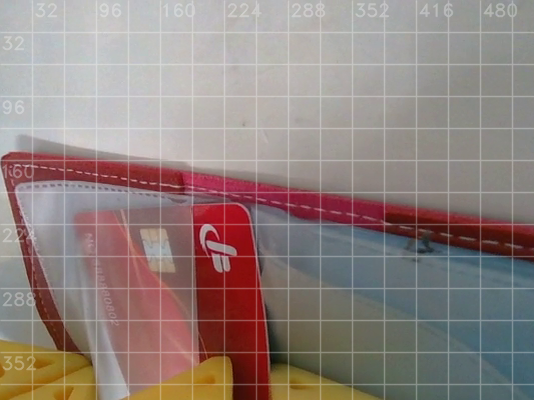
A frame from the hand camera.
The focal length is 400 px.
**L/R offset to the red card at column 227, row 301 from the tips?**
0.6 centimetres left

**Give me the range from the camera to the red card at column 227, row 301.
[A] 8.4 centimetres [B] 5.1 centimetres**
A

